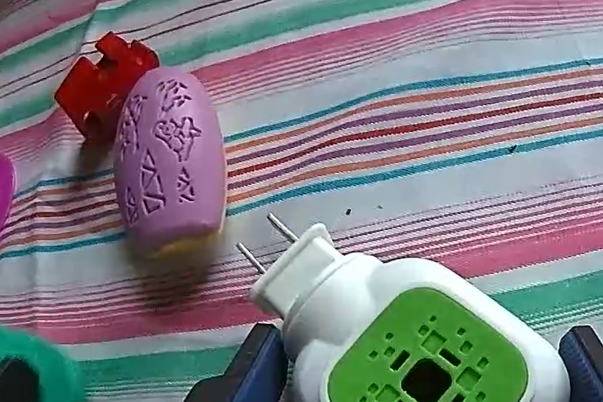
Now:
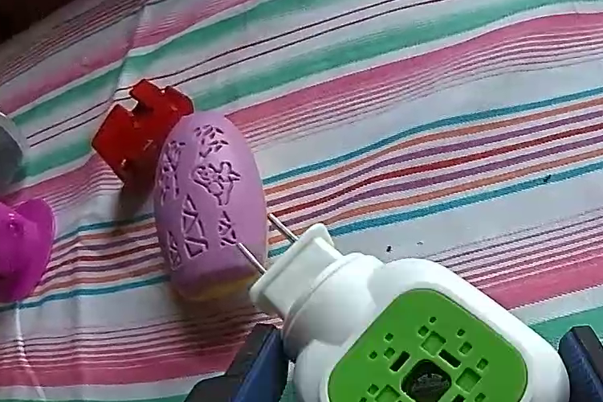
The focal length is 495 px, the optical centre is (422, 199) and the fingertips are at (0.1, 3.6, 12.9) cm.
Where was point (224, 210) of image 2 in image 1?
[184, 167]
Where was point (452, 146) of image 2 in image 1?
[417, 111]
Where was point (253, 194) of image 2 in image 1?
[213, 151]
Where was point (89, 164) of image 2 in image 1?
[52, 118]
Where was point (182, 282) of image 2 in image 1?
[139, 239]
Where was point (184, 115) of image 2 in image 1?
[148, 69]
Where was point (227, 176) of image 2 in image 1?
[188, 132]
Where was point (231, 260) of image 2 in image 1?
[189, 217]
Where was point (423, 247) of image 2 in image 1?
[383, 211]
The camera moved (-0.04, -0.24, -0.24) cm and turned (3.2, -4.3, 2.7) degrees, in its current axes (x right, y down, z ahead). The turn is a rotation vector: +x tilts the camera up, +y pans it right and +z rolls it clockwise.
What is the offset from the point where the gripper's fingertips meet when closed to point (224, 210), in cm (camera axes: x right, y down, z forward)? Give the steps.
In image 1: (184, 167)
Lens distortion: too large to triangulate
Depth by eye ≈ 15.5 cm
Right of the camera ≈ -6.6 cm
Down from the camera ≈ 0.4 cm
Offset = (right, down, depth) - fingertips = (-6.6, 0.4, 15.5) - (0.1, 3.6, 12.9) = (-6.7, -3.2, 2.6) cm
Between the fingers? no
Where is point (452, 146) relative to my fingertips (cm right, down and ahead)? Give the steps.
In image 1: (417, 111)
Lens distortion: small
Corrected for the turn = (417, 111) rotated by (-3.2, 4.3, -2.7) degrees = (451, 139)
Shift in y = 139 - 146 = -7 px, too small to triangulate
Depth by eye ≈ 17.6 cm
Right of the camera = (x - centre x) × depth / focal length = (452 - 422) × 17.6 / 495 = 1.1 cm
Down from the camera = (y - centre y) × depth / focal length = (146 - 199) × 17.6 / 495 = -1.9 cm
Offset = (right, down, depth) - fingertips = (1.1, -1.9, 17.6) - (0.1, 3.6, 12.9) = (1.0, -5.5, 4.7) cm
Between the fingers? no
